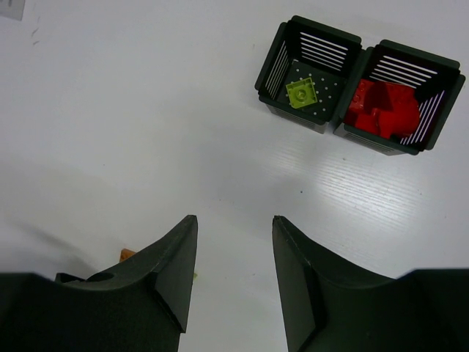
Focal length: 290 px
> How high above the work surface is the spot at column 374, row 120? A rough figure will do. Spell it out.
seven centimetres
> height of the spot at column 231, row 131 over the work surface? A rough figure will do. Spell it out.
zero centimetres
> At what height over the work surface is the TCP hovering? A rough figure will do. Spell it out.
twenty-five centimetres
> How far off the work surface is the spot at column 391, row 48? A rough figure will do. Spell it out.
ten centimetres
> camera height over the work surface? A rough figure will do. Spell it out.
thirty-nine centimetres
